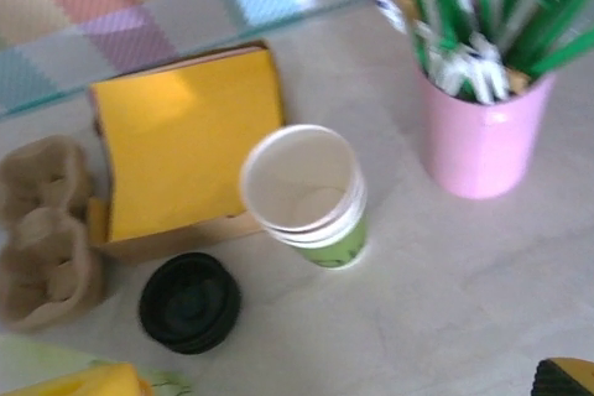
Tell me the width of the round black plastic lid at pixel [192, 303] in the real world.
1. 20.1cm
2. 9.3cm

2

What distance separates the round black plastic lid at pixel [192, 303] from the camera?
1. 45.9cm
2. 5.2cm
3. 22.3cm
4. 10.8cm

1

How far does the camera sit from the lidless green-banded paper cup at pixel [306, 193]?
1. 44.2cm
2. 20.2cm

1

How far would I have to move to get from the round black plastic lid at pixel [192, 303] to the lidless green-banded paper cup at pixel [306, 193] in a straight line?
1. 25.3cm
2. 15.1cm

2

